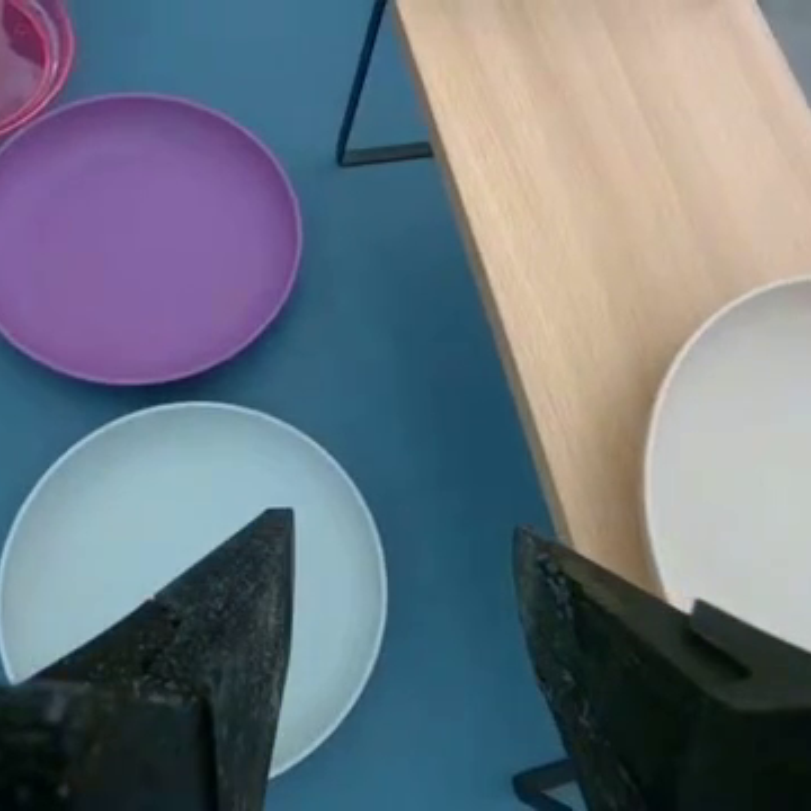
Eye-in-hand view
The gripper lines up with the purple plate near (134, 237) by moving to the left.
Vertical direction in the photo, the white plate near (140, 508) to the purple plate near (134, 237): up.
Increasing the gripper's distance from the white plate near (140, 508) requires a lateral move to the right.
